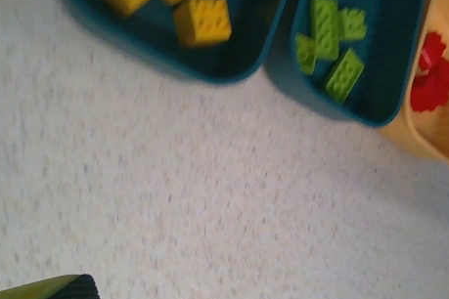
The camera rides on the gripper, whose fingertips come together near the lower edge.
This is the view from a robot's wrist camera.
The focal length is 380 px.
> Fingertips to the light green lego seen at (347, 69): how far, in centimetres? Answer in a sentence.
The distance separating the light green lego seen at (347, 69) from the fingertips is 38.3 cm.
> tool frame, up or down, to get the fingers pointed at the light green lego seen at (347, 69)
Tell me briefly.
You'd move down.
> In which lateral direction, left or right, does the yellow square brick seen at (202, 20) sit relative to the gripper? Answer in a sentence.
With the gripper as reference, the yellow square brick seen at (202, 20) sits to the left.
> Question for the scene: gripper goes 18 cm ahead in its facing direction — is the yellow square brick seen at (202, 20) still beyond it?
yes
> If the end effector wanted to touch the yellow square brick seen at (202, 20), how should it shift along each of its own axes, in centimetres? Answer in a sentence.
Shift 6.5 cm to the left, 3.2 cm up and 25.6 cm forward.
